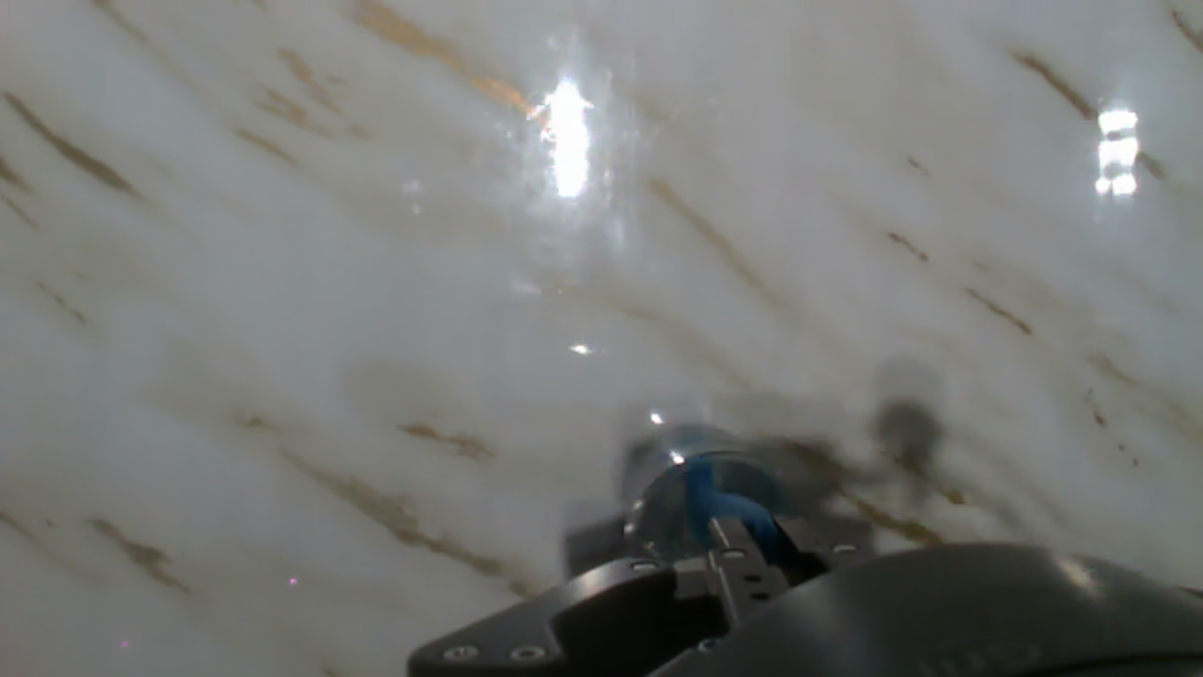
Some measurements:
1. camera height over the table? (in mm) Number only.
390
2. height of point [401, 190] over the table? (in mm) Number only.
0
